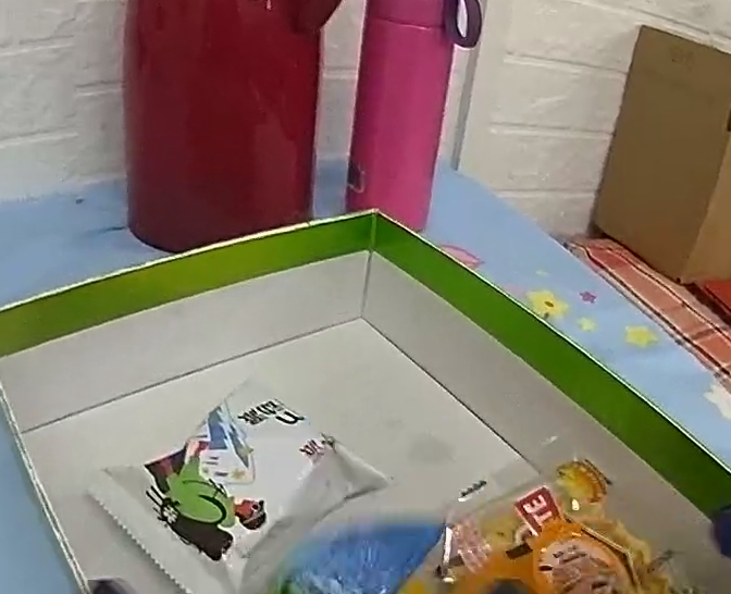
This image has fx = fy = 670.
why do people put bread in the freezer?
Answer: freezing it keeps it from going stale or moldy for a lot longer.
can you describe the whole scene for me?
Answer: an open shallow box with a green rim sits on a light blue table covering with stars on it, and there are a few packets inside. a dark red jug and a pink bottle stand behind it. at the back there's a white brick-patterned wall, with a brown cardboard box off to the right.
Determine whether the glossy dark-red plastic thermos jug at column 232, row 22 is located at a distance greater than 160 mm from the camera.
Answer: yep
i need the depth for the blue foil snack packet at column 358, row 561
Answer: around 184 mm
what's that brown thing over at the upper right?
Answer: it's a cardboard box.
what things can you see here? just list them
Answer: box, snack packets, red jug, pink bottle, cardboard box, tablecloth
